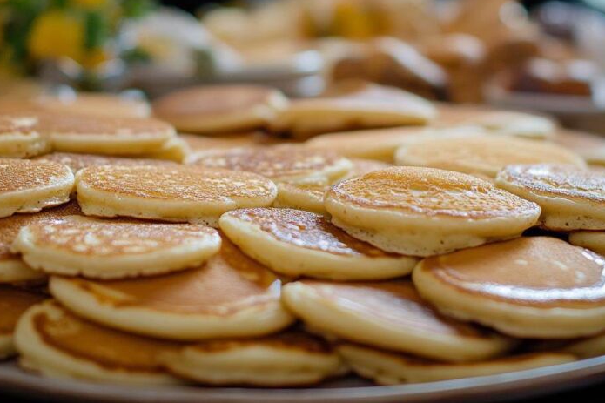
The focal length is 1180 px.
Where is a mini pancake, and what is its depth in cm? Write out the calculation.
Location: (184, 300)
Endpoints: (59, 300), (278, 298)
Size in the image = √((278 - 59)² + (300 - 298)²) = 219 px
Actual size ≈ 8.0 cm
Depth = focal length × actual size / size in the image = 1180 × 8.0 / 219 = 43.1 cm
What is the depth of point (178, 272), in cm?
44.2
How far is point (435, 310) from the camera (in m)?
0.436
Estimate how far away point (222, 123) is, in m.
0.555
